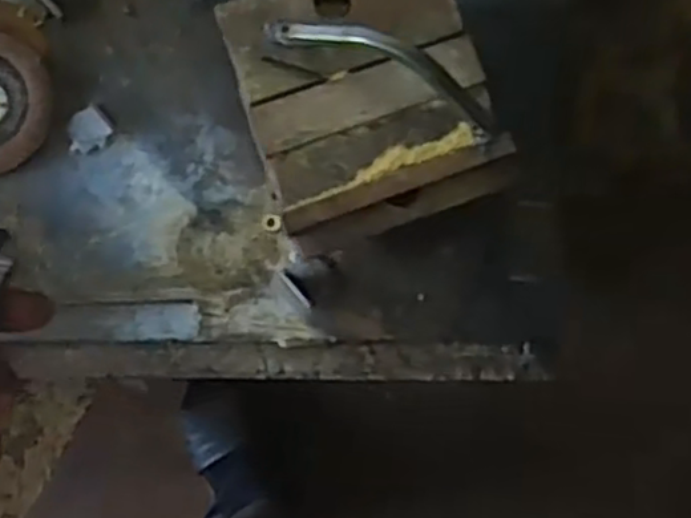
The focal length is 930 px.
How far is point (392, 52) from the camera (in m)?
0.480
